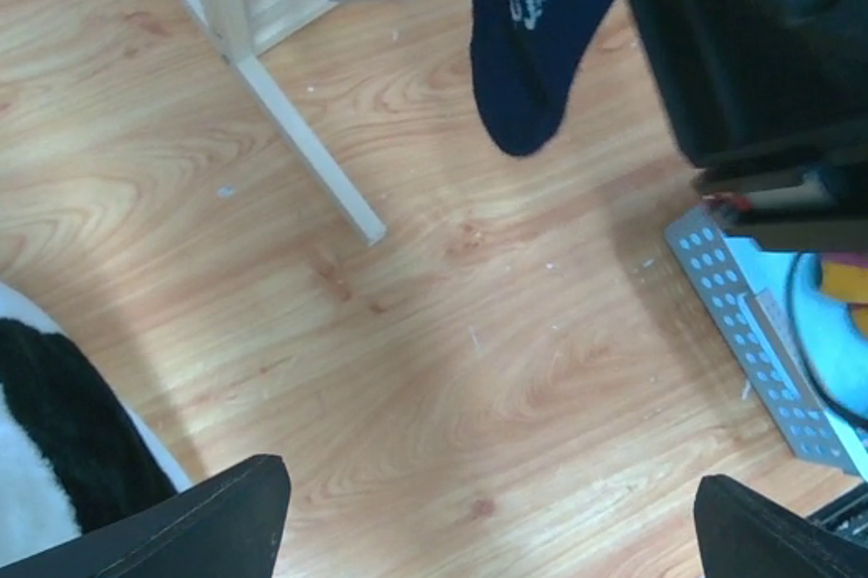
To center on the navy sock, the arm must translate right.
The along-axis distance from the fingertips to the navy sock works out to 13.0 cm.
